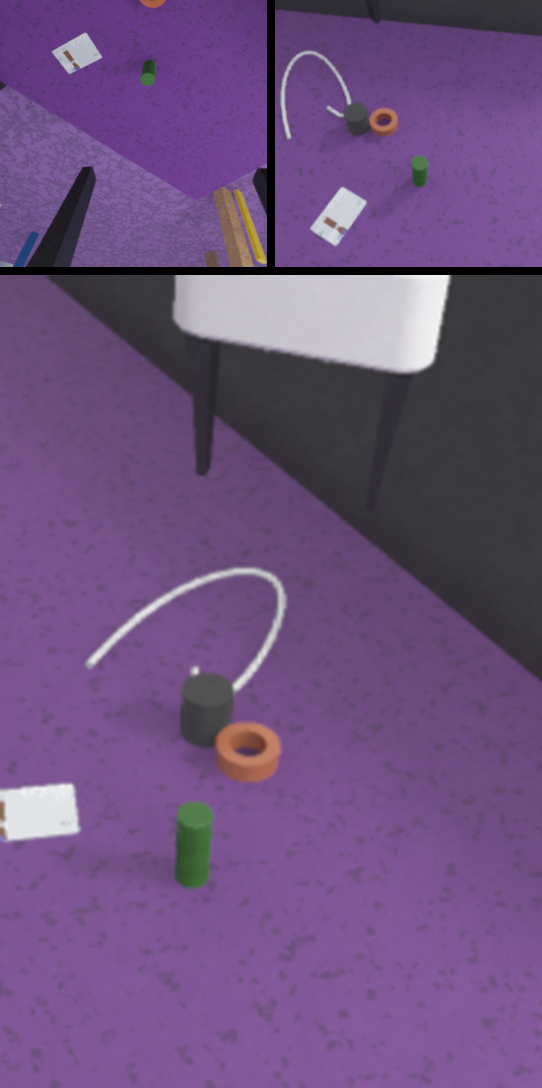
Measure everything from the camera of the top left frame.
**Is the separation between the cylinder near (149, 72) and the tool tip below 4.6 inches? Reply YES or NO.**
NO

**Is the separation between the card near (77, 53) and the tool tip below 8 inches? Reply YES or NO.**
NO

